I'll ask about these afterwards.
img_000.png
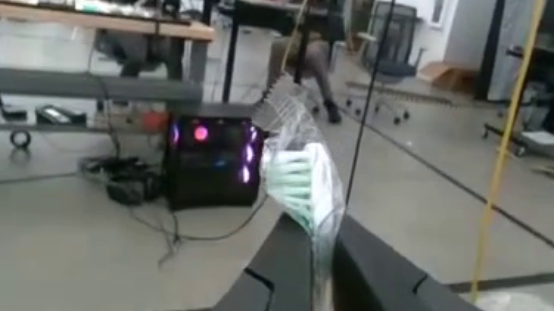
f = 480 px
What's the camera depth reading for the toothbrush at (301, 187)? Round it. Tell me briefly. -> The depth is 0.1 m.
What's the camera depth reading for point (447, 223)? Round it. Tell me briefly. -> 2.6 m.
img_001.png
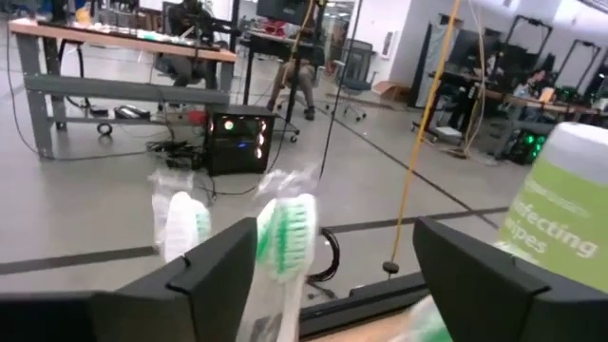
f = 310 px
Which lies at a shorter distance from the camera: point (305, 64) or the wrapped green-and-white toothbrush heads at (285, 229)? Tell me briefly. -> The wrapped green-and-white toothbrush heads at (285, 229) is closer to the camera.
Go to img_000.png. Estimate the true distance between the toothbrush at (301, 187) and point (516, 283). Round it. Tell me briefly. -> Roughly 2.4 m.
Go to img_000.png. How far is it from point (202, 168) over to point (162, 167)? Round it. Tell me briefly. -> I get 0.2 m.
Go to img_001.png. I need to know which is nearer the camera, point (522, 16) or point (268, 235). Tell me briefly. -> That would be point (268, 235).
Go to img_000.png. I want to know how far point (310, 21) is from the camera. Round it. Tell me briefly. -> That's 3.0 m.
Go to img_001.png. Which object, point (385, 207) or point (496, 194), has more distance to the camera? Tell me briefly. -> Probably point (496, 194).
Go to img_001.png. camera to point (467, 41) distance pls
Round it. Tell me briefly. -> Roughly 3.9 m.
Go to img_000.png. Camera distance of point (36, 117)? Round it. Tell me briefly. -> I'd estimate 2.5 m.
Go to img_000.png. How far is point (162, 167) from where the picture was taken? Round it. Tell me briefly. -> 2.4 m, roughly.
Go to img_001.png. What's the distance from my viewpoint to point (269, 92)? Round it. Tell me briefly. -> I'd say 3.4 m.
